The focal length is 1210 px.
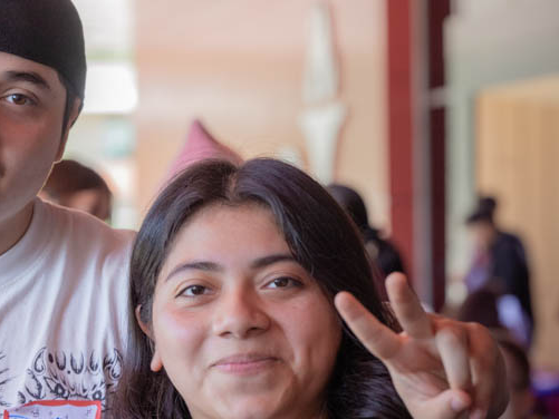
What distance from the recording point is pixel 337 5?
11.3 metres

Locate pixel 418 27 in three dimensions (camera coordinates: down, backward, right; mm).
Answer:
(-1392, -9334, 1066)

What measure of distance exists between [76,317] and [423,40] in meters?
8.08

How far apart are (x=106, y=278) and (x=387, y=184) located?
26.0 feet

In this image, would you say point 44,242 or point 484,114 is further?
point 484,114

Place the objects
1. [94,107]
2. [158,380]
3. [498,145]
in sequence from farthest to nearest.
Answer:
1. [94,107]
2. [498,145]
3. [158,380]

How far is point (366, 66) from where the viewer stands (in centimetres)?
1048

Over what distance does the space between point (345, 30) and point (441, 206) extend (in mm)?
2636

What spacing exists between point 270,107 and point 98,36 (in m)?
2.79

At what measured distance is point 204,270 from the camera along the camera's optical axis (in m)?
1.27

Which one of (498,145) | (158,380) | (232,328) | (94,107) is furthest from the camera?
(94,107)

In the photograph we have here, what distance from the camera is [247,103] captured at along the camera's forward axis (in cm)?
1619

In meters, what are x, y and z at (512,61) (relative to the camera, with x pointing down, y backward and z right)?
(-1.15, -9.52, 1.82)

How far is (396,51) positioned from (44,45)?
8.03 meters

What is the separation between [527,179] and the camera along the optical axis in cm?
1277

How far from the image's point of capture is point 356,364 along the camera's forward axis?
1.35m

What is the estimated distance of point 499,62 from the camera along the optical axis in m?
9.63

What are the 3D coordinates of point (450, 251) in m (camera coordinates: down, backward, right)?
(0.33, -9.49, 1.33)

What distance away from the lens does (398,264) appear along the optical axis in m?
2.71

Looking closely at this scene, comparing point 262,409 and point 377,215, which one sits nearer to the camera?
point 262,409

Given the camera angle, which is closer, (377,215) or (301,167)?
(301,167)

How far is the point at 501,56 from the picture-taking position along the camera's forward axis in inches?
379

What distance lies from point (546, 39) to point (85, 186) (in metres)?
6.92
